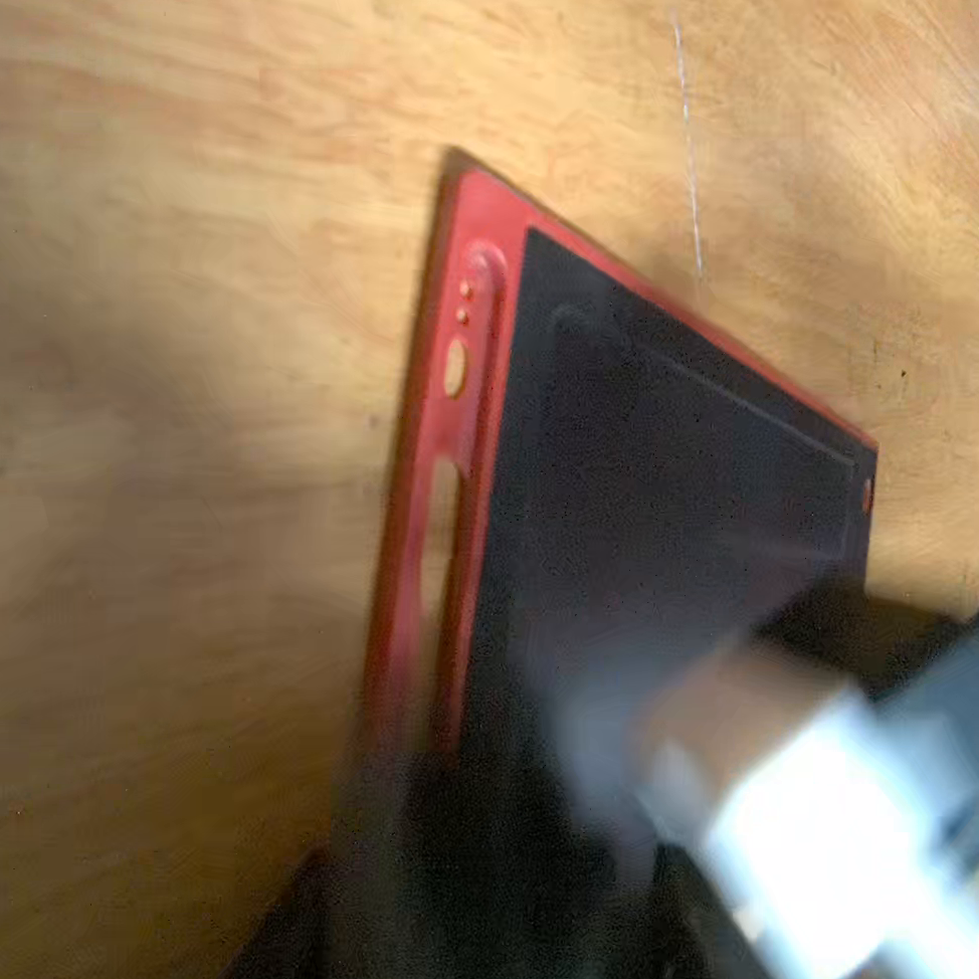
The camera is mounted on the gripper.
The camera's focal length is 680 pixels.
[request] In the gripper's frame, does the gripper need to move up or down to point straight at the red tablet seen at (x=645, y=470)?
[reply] You'd move up.
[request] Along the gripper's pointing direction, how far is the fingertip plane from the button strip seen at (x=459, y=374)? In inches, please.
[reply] Roughly 1.7 in ahead of the tips.
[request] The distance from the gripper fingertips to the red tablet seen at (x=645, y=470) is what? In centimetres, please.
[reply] That's about 8.1 cm.
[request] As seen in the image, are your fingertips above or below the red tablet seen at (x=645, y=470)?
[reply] In the image, the fingertips are below the red tablet seen at (x=645, y=470).
